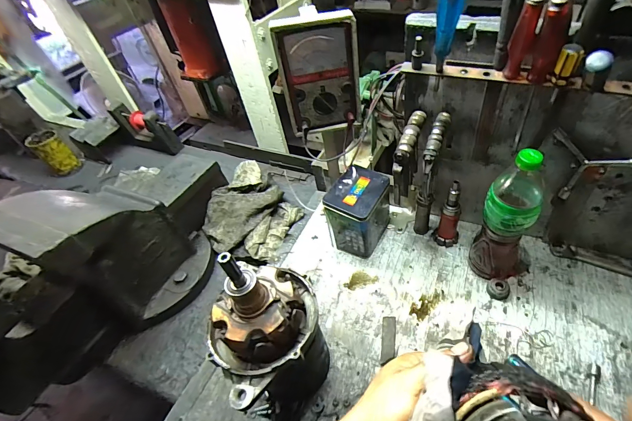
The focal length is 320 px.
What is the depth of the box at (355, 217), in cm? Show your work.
Opposite edges: (357, 165), (357, 256)
True size ≈ 18.7 cm
Apparent size = 256 − 165 = 91 px
Depth = focal length × true size ÷ apparent size = 320 × 18.7 ÷ 91 = 65.8 cm
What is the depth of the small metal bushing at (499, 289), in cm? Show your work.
Opposite edges: (486, 289), (510, 289)
True size ≈ 4.4 cm
Apparent size = 510 − 486 = 24 px
Depth = focal length × true size ÷ apparent size = 320 × 4.4 ÷ 24 = 58.7 cm
